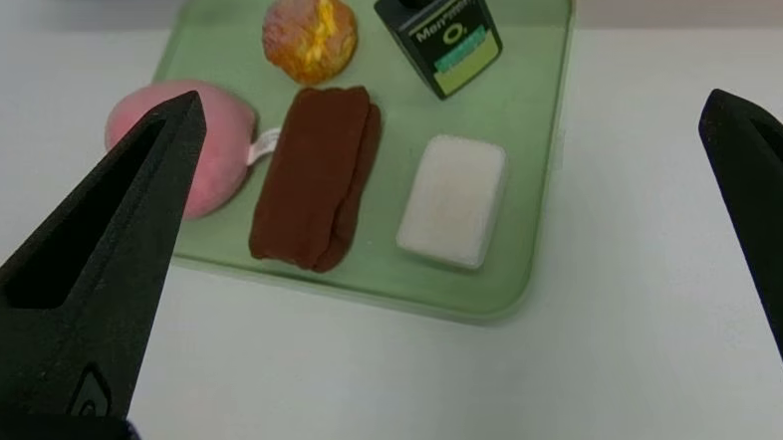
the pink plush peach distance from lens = 51.6 cm.
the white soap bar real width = 5.9 cm.
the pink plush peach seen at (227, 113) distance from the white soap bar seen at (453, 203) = 20.3 cm.
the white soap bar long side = 8.4 cm.
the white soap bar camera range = 42.9 cm.
